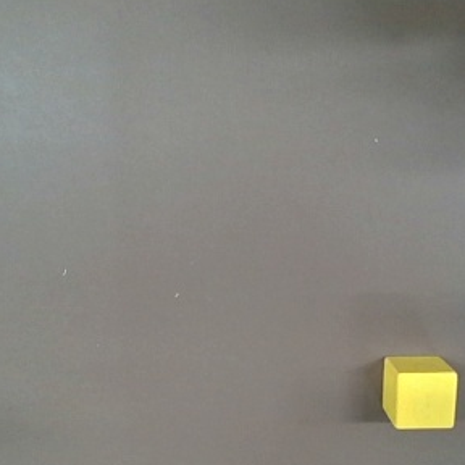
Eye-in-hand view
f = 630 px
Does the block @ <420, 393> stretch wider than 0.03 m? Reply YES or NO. YES
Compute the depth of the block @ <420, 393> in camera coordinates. 51.4 cm or so.
